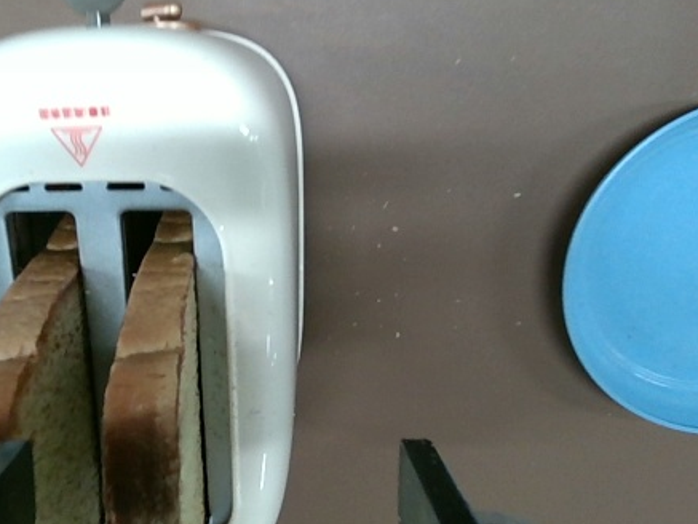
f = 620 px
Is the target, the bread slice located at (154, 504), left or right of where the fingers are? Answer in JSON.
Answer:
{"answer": "left"}
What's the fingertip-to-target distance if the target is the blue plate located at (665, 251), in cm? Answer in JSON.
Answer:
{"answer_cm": 31.4}
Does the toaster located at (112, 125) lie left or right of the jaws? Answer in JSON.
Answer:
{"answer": "left"}
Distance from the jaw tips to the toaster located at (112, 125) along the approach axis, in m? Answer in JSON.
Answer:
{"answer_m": 0.045}
